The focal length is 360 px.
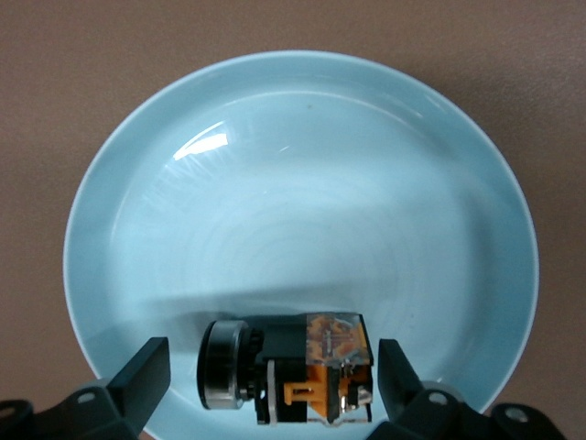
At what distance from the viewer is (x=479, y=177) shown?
130 millimetres

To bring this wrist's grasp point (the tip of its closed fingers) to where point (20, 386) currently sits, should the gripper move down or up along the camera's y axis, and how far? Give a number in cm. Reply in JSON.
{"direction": "down", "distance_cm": 2.0}

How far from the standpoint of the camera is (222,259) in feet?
0.491

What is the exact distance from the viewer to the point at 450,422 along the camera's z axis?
95 mm

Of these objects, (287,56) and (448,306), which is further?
(448,306)

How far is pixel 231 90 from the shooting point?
0.413 ft

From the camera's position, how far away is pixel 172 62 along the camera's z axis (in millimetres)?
137

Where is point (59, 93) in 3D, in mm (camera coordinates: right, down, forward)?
(-95, -52, 141)

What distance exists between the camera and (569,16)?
0.128 metres

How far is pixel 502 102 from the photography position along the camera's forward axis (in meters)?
0.136

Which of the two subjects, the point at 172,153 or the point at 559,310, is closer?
the point at 172,153

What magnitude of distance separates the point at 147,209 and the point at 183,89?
0.051m

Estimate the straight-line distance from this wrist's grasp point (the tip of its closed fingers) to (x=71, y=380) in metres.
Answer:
0.105

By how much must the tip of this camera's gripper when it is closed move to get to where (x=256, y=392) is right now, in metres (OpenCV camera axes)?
(-0.004, 0.001, -0.033)

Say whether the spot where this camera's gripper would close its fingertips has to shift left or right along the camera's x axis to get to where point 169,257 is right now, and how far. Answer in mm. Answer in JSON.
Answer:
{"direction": "left", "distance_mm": 43}

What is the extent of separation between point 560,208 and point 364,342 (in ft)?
0.323

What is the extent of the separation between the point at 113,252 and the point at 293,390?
9.1 centimetres

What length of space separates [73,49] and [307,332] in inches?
5.67

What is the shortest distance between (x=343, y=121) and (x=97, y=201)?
0.323 feet

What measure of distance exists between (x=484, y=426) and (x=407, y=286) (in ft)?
0.194

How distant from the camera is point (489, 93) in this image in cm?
13.5

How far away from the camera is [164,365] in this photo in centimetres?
14.7

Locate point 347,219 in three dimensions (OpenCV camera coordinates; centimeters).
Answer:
(2.1, -0.2, 14.3)

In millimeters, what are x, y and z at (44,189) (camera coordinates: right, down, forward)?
(-109, -15, 152)
